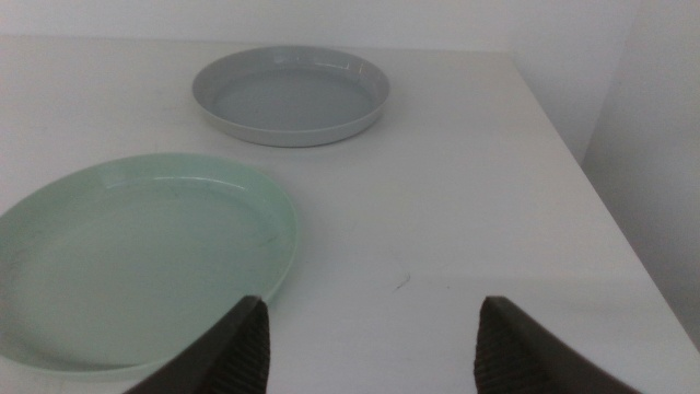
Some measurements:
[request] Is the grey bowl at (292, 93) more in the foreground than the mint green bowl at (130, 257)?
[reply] no
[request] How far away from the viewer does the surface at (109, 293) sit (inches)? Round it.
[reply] 11 in
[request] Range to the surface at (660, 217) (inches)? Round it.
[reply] 20 in
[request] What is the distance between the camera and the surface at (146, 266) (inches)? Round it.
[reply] 12 in
